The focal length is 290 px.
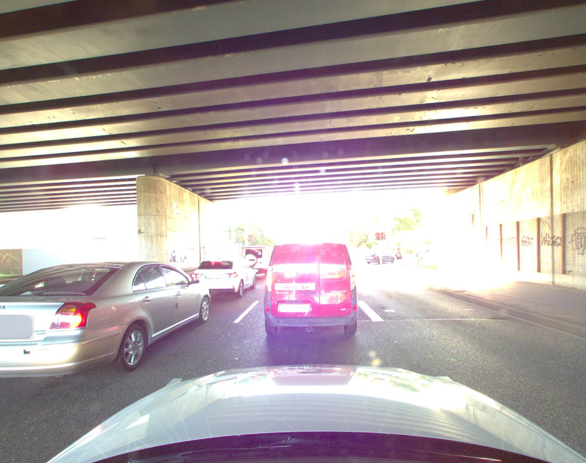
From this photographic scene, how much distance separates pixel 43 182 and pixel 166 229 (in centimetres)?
696

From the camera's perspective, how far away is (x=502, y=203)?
12554 millimetres

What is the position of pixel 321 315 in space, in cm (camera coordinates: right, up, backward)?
(50, -146, -498)

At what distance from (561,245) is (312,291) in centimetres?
981

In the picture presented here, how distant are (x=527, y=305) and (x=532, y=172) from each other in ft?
21.5

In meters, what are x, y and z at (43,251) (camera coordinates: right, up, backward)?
(-24.80, -2.04, -30.33)

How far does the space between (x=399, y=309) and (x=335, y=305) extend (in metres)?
3.29

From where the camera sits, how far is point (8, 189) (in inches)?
654

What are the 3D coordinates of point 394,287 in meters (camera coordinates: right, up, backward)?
(4.29, -2.36, -12.06)

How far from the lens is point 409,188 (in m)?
18.0

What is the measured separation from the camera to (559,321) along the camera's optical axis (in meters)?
5.36

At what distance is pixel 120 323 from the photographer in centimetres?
366

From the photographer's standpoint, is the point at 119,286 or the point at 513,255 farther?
the point at 513,255

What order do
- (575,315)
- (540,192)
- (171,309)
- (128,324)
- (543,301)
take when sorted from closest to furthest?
(128,324) < (171,309) < (575,315) < (543,301) < (540,192)

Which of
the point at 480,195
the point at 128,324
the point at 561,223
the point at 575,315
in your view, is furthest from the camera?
the point at 480,195

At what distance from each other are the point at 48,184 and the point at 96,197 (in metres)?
3.06

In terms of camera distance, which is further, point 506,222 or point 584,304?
point 506,222

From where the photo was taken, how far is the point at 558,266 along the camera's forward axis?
31.4 ft

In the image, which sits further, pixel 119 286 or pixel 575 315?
pixel 575 315

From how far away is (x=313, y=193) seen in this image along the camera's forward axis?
1931 centimetres

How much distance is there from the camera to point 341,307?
5.11 meters

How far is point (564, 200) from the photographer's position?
30.8 ft

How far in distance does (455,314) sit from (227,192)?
14.7 m
